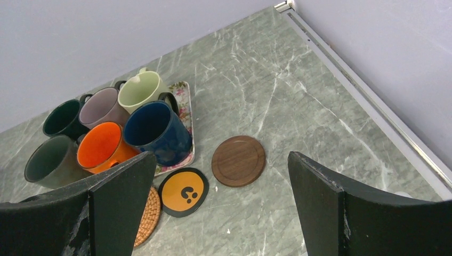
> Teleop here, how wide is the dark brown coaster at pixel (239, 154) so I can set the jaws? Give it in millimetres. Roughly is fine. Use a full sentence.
The width of the dark brown coaster at pixel (239, 154) is 89 millimetres.
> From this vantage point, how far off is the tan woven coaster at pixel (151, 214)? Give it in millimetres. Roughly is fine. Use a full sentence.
The tan woven coaster at pixel (151, 214) appears at a camera distance of 366 millimetres.
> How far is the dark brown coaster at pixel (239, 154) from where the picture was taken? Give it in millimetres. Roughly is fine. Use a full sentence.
Along the camera's viewing axis, the dark brown coaster at pixel (239, 154) is 379 millimetres out.
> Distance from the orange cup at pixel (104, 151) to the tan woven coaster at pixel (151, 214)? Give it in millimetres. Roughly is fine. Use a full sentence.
As the crow flies, the tan woven coaster at pixel (151, 214) to the orange cup at pixel (104, 151) is 143 millimetres.
